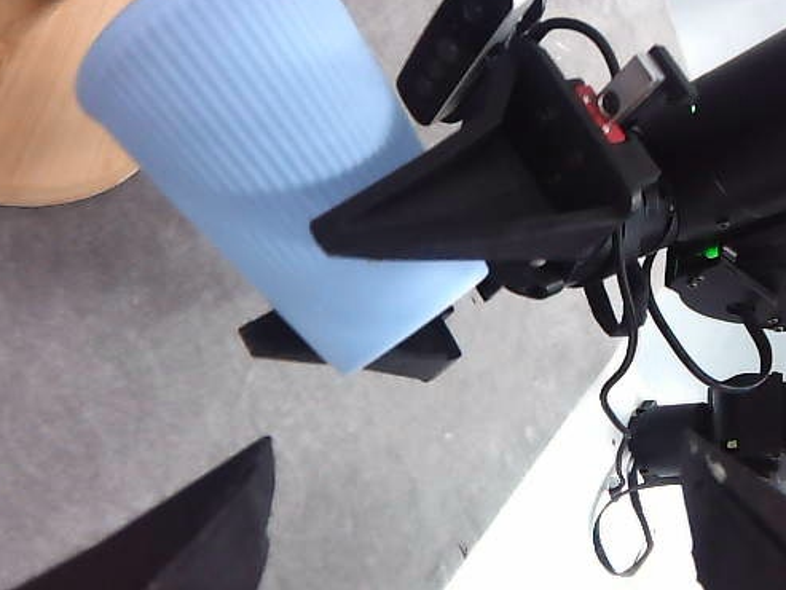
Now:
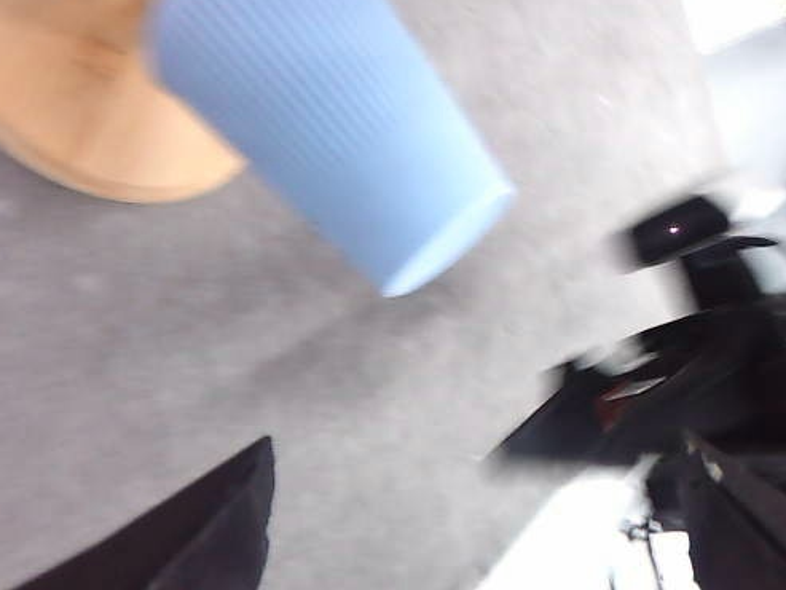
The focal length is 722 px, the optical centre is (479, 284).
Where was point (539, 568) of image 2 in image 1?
[521, 541]
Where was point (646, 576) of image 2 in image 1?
[634, 529]
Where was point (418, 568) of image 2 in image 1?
[391, 557]
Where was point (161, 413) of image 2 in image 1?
[90, 431]
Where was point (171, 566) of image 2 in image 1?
on the gripper
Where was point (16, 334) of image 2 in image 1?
out of view
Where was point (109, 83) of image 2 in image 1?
out of view
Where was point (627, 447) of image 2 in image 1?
moved
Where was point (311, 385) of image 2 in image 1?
[259, 382]
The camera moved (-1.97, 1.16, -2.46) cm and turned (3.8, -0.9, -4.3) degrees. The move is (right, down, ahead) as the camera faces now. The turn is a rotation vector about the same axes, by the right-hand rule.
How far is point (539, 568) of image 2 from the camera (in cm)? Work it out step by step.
Match in image 1: (521, 541)
Lens distortion: small
Corrected for the turn = (521, 541) rotated by (-3.8, 0.9, 4.3) degrees = (512, 600)
Shift in y = 600 - 568 = 32 px
Pixels from centre = 600 - 284 = 316 px
Depth = (focal length × move down - pixels from centre × move ahead) / shift = (722 × 1.16 - 316 × (-2.46)) / 32 = (837.52 - (-777.36)) / 32 = 1614.88 / 32 = 50.5 cm
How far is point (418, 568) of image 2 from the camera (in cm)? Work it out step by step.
Match in image 1: (391, 557)
Lens distortion: small
Corrected for the turn = (391, 557) rotated by (-3.8, 0.9, 4.3) degrees = (378, 605)
Shift in x = 378 - 418 = -40 px
Pixels from centre = 378 - 479 = -101 px
Depth = (focal length × move right - pixels from centre × move ahead) / shift = (722 × (-1.97) - (-101) × (-2.46)) / (-40) = (-1422.34 - 248.46) / (-40) = -1670.8 / (-40) = 41.8 cm
